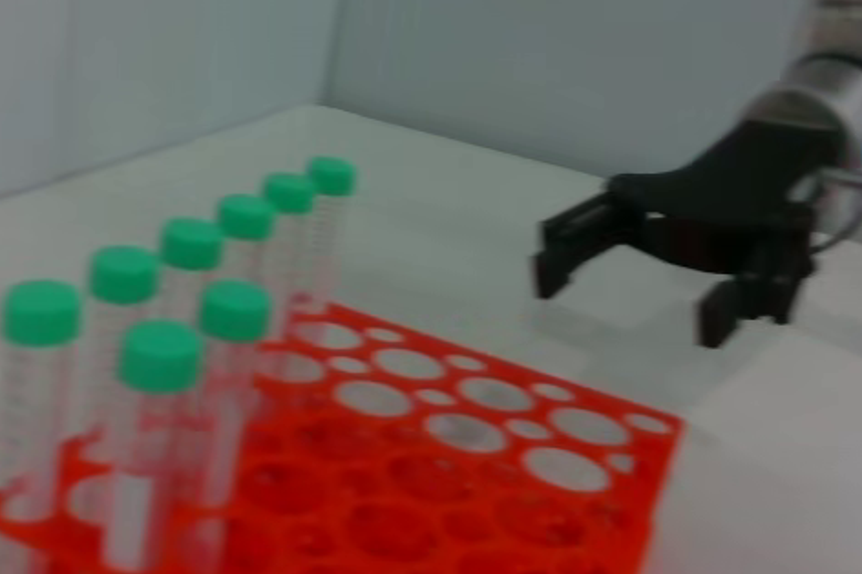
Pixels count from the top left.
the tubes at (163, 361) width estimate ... 1.9cm
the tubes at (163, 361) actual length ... 7.0cm
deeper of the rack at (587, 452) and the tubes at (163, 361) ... the rack
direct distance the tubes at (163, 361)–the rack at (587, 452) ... 18.8cm
